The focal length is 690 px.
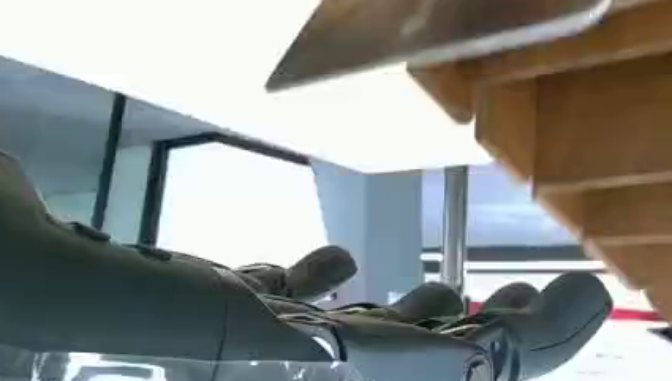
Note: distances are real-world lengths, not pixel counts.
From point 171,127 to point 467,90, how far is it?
3.386 metres

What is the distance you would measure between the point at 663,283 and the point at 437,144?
397 mm

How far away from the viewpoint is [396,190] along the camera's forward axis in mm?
1535

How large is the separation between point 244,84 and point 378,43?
1.235 feet

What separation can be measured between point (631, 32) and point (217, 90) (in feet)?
1.231

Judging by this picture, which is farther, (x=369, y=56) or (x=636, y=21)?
(x=636, y=21)

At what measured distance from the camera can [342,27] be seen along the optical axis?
0.098 meters

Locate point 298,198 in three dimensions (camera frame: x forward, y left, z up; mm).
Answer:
(3825, 191, -36)

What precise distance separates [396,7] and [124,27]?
1.038 feet

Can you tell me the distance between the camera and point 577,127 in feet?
0.518

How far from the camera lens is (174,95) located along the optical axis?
489 millimetres

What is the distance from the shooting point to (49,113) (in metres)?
3.257

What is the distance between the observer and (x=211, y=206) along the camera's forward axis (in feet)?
11.499

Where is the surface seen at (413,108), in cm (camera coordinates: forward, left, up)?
(47.5, -5.5, 5.8)

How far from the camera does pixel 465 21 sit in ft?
0.251

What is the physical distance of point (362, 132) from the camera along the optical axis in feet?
1.811

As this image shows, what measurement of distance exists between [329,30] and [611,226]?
10.6cm

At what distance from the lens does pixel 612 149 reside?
0.150 m

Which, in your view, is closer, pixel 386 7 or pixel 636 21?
pixel 386 7

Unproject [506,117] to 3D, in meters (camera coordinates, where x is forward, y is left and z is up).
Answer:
(0.161, -0.042, 0.018)
